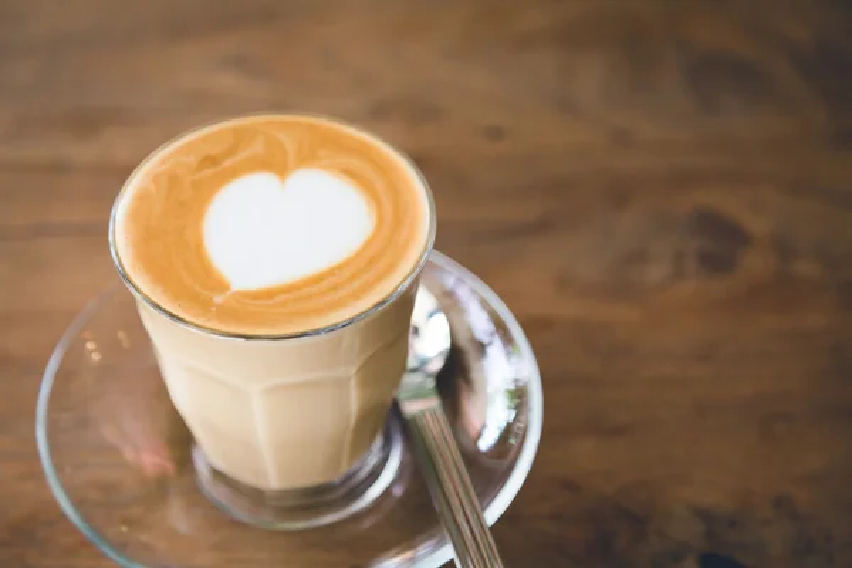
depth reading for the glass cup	33.2 centimeters.
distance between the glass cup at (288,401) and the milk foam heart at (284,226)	4.4 centimeters.
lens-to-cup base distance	37.3 centimeters.
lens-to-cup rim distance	30.6 centimeters.
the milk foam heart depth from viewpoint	33.0 centimeters.
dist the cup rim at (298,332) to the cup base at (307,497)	8.3 centimeters.
